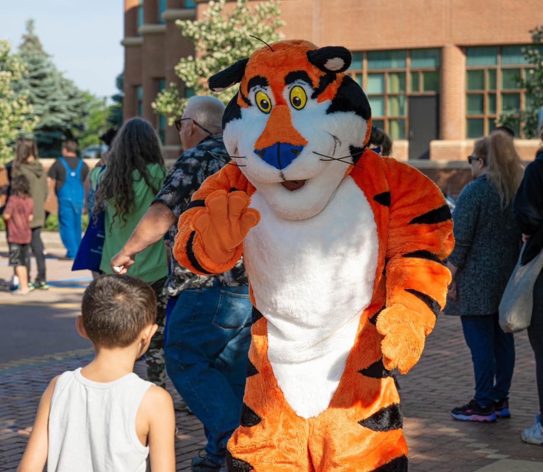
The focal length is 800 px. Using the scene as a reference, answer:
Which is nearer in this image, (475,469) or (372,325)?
(372,325)

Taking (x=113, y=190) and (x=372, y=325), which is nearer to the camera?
(x=372, y=325)

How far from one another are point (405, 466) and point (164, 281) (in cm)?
323

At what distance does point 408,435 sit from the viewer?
5.48 metres

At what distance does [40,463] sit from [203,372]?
72.2 inches

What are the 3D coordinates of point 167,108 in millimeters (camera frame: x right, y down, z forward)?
(-2995, -3694, 23109)

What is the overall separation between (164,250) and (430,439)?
90.1 inches

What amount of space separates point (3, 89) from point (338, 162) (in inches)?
1028

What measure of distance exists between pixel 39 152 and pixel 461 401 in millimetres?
39840

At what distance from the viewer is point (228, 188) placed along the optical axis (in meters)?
3.31

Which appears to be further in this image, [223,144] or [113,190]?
[113,190]

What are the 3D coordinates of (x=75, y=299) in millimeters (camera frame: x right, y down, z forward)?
(-2833, 918, 11602)

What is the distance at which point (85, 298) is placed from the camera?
272 cm

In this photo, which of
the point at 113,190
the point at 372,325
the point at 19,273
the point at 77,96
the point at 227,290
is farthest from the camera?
the point at 77,96

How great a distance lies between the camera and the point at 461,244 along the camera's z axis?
18.9ft

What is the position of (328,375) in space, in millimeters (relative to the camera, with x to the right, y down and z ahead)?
(210, 520, 2979)

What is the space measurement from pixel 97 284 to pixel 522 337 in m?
7.35

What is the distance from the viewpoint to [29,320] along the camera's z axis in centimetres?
991

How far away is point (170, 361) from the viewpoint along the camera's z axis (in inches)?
175

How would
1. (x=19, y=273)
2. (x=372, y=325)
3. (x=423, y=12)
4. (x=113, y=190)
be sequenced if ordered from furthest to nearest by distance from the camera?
(x=423, y=12) > (x=19, y=273) > (x=113, y=190) > (x=372, y=325)

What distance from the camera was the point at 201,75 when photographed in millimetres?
22234

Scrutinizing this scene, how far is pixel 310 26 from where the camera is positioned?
24.6 meters

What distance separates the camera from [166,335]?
14.9 feet
